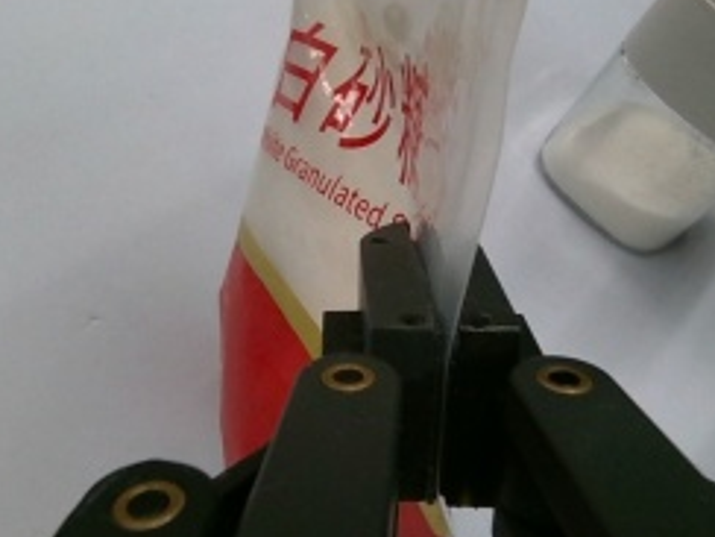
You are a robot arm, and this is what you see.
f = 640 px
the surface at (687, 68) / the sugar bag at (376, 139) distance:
15 cm
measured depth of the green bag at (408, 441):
Not in view
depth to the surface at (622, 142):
26 cm
